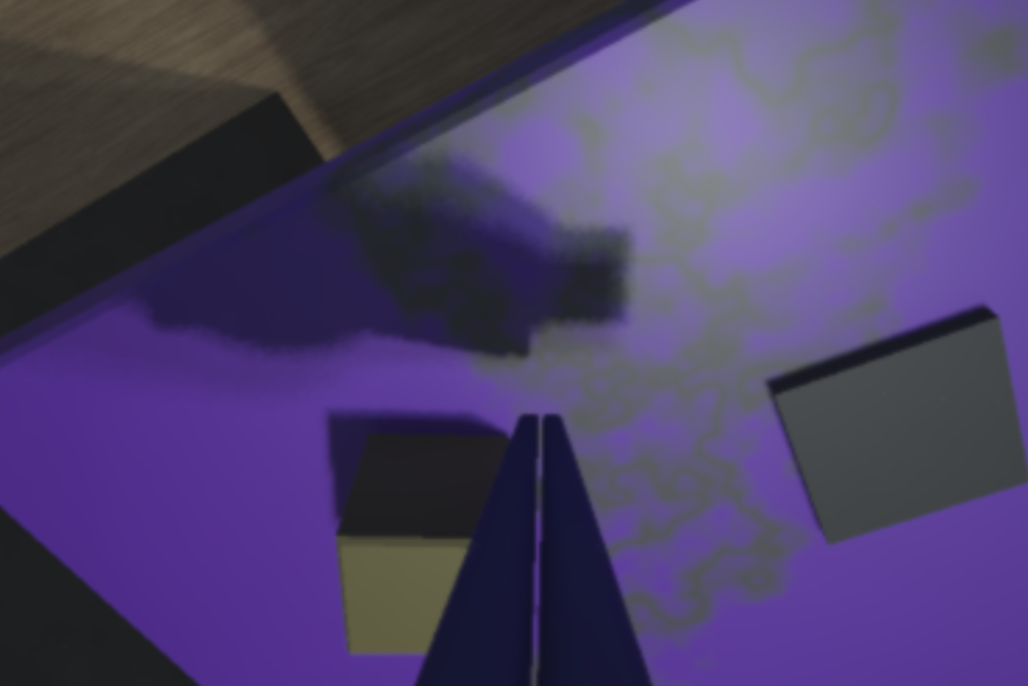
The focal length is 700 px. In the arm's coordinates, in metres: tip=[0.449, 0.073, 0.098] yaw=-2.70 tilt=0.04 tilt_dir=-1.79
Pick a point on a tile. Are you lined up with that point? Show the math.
Tile: at (907, 426)
Going straight down, the gripper lands at: (539, 361)
Offset right in the image ≈ 0.082 m
Offset up in the image ≈ -0.014 m
Image right, in the arm's axes = (cos(yaw), sin(yaw)) = (cos(-2.70), sin(-2.70)) = (-0.904, -0.427)
Image up, in the arm's axes = (-sin(yaw), cos(yaw)) = (0.427, -0.904)
Move = offset right × image right + offset up × image up = 0.082 × (-0.904, -0.427) + (-0.014) × (0.427, -0.904) = (-0.080, -0.022) m
Target = tip + move = (0.449, 0.073) + (-0.080, -0.022) = (0.369, 0.051) m
Length of the move = √((-0.080)² + (-0.022)²) = 0.083 m
Lined up (within 0.02 m)? 0.083 ≥ 0.02, so no
